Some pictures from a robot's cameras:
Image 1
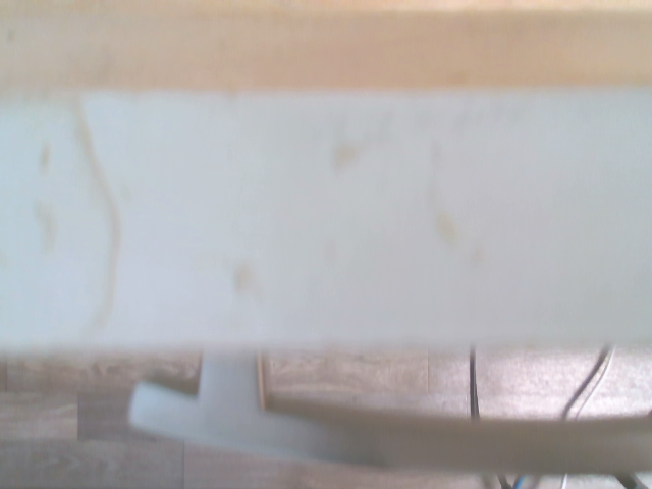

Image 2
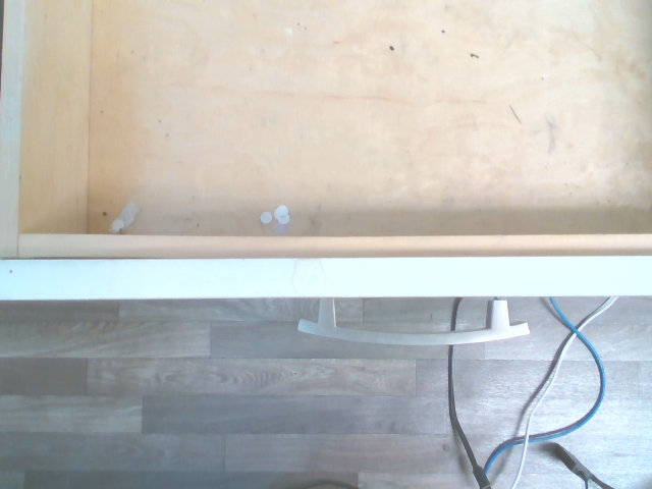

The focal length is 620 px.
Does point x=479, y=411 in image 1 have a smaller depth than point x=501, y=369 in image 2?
Yes.

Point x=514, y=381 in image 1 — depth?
34.1 inches.

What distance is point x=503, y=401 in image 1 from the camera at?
34.0 inches.

